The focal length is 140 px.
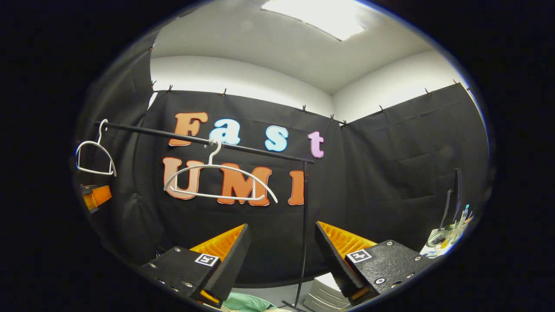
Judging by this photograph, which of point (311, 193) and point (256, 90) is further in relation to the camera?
point (256, 90)

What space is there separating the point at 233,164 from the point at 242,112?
20.05 inches

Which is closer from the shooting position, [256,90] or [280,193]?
[280,193]

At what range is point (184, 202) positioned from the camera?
0.792 metres

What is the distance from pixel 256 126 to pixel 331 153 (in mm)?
835

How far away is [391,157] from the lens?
39.91 inches

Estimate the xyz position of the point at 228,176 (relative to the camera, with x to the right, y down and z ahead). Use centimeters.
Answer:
(-37.7, 14.4, 99.0)

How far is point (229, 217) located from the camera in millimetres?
916

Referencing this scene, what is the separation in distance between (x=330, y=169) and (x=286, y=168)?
19.75 inches

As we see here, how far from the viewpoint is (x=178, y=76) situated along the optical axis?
111.7 cm

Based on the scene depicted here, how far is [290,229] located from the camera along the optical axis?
3.457ft

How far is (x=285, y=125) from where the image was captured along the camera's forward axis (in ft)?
4.146

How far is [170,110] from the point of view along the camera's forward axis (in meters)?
0.837

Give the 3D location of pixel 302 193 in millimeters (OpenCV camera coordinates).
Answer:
(219, 348, 1197)

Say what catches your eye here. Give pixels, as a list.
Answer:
- black rail (260, 152)

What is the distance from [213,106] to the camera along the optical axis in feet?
3.353

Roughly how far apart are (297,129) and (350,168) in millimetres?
771

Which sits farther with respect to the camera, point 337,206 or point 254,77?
point 254,77
